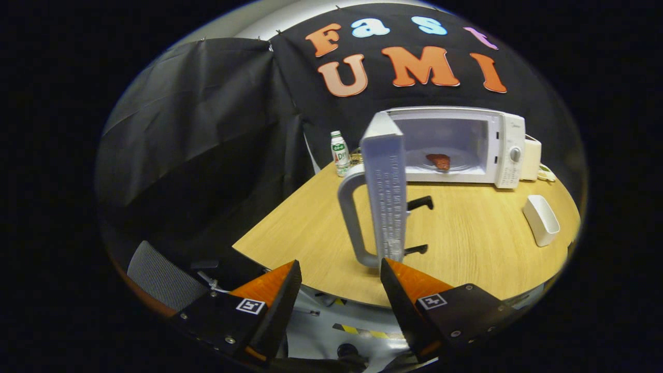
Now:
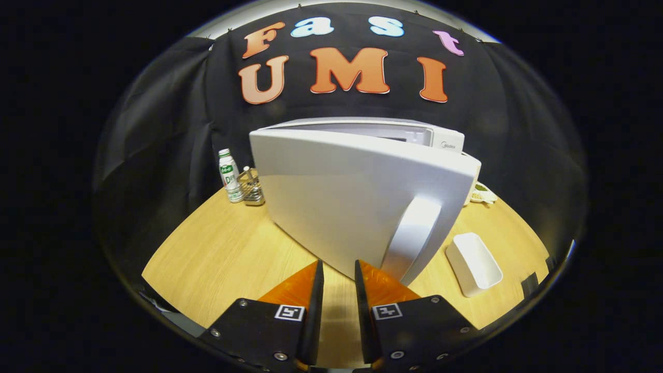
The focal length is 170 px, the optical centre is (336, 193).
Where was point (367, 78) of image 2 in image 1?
[438, 73]
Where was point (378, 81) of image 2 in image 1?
[448, 75]
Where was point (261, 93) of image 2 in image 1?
[346, 87]
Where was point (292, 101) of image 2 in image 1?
[377, 94]
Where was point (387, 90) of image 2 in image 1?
[458, 83]
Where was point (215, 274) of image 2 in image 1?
[339, 230]
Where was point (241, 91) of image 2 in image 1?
[326, 86]
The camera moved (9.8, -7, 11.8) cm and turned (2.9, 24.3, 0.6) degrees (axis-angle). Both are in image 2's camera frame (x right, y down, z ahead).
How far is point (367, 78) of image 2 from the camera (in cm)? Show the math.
In image 1: (438, 73)
Lens distortion: too large to triangulate
Depth by eye ≈ 57.0 cm
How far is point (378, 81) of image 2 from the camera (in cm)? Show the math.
In image 1: (448, 75)
Lens distortion: too large to triangulate
Depth by eye ≈ 57.2 cm
